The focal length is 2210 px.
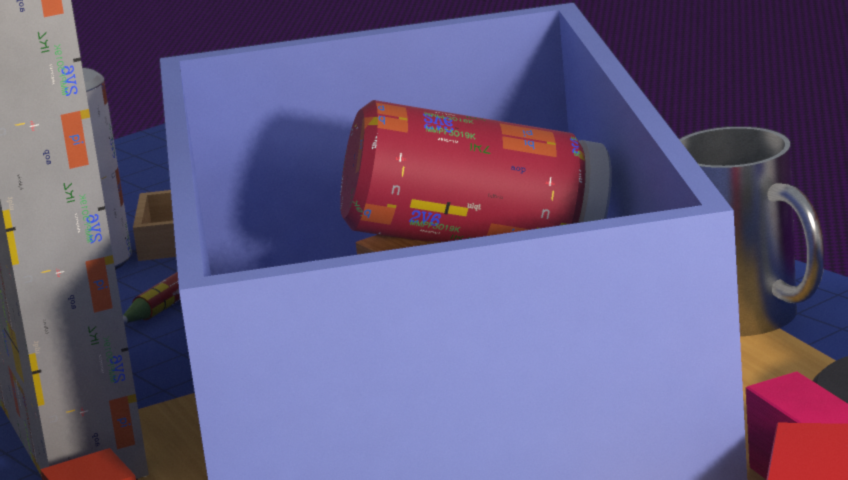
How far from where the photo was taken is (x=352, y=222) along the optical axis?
1212 millimetres

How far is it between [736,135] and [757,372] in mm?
155

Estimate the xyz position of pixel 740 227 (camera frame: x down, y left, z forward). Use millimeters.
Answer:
(-7, -183, 1278)

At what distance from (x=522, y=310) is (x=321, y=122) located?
0.37 metres

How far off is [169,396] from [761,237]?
360 mm

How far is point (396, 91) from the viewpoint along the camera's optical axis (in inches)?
54.20

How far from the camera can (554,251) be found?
102.8 cm

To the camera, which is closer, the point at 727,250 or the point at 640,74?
the point at 727,250

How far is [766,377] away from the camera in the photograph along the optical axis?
125.0 cm

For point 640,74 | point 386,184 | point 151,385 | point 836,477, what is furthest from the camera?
point 640,74

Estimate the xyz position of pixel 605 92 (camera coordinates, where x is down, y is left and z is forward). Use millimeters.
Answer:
(-84, -103, 1253)

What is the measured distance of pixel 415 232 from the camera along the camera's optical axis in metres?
1.21

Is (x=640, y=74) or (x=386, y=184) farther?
(x=640, y=74)

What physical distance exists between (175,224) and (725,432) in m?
0.29

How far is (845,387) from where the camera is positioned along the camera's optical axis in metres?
1.15

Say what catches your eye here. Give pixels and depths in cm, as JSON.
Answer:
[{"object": "jar", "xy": [466, 175], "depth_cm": 119.7}]

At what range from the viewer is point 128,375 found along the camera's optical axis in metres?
1.19

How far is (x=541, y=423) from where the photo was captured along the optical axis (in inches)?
41.68
